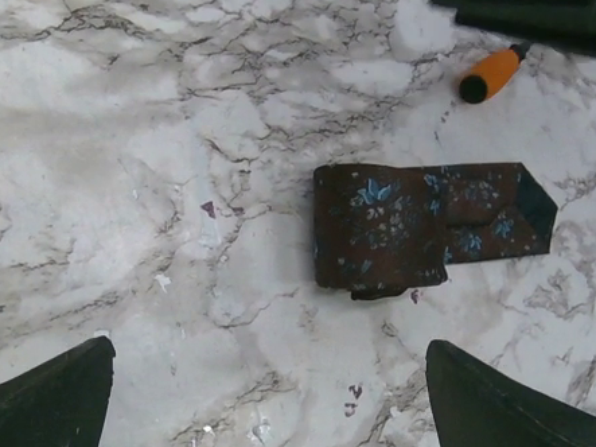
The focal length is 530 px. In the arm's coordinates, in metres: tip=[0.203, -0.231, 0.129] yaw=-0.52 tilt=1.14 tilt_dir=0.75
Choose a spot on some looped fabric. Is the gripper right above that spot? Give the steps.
Looped fabric: at (390, 224)
Where the gripper would land: (139, 363)
Offset right in the image ~ 0.101 m
Offset up in the image ~ 0.068 m
Image right, in the arm's axes = (cos(yaw), sin(yaw)) = (cos(-0.52), sin(-0.52)) = (0.868, -0.497)
Image up, in the arm's axes = (-sin(yaw), cos(yaw)) = (0.497, 0.868)
Move = offset right * image right + offset up * image up = 0.101 * (0.868, -0.497) + 0.068 * (0.497, 0.868) = (0.121, 0.009) m
New position = tip + move = (0.203, -0.231) + (0.121, 0.009) = (0.324, -0.222) m
Distance to move = sqrt(0.121**2 + 0.009**2) = 0.121 m
Lined up (within 0.02 m)? 0.121 >= 0.02, so no
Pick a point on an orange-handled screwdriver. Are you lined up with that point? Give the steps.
Orange-handled screwdriver: at (493, 73)
Where the gripper would land: (139, 363)
Offset right in the image ~ 0.243 m
Offset up in the image ~ 0.216 m
Image right, in the arm's axes = (cos(yaw), sin(yaw)) = (cos(-0.52), sin(-0.52)) = (0.868, -0.497)
Image up, in the arm's axes = (-sin(yaw), cos(yaw)) = (0.497, 0.868)
Move = offset right * image right + offset up * image up = 0.243 * (0.868, -0.497) + 0.216 * (0.497, 0.868) = (0.318, 0.067) m
New position = tip + move = (0.203, -0.231) + (0.318, 0.067) = (0.521, -0.164) m
Distance to move = sqrt(0.318**2 + 0.067**2) = 0.325 m
Lined up (within 0.02 m)? 0.325 >= 0.02, so no
